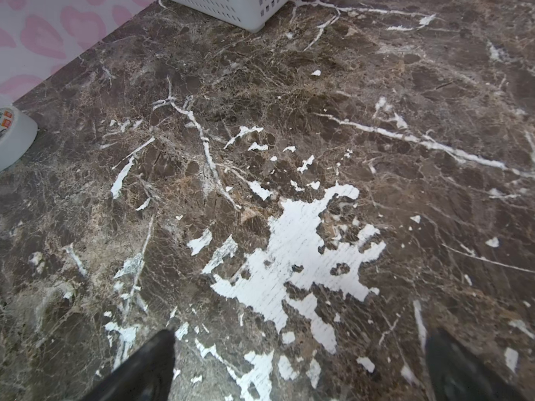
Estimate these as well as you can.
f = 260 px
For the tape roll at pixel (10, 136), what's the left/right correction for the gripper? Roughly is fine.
left 351mm

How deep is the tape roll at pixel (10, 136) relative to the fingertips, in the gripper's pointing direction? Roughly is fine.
253mm

